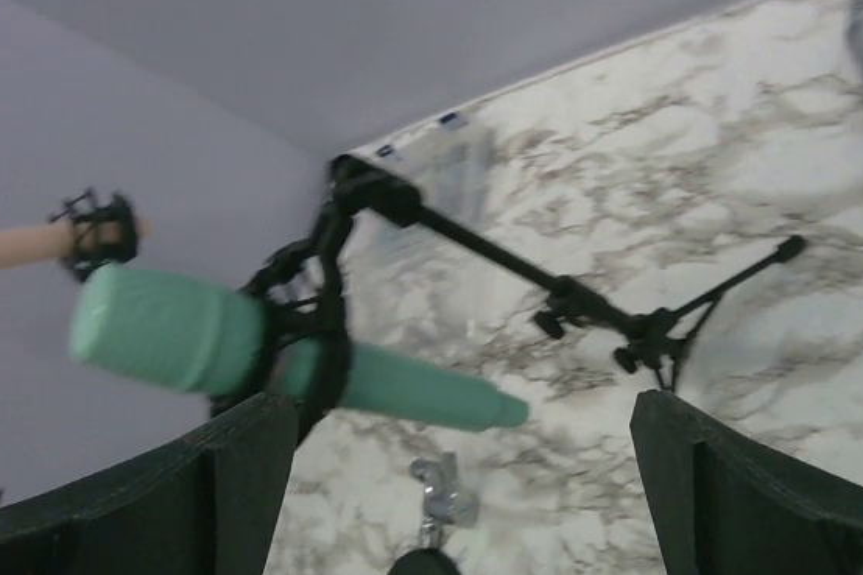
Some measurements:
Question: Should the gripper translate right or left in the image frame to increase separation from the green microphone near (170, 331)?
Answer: right

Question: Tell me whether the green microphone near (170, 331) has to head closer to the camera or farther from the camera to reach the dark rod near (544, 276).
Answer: farther

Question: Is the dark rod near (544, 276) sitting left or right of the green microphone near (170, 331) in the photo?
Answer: right

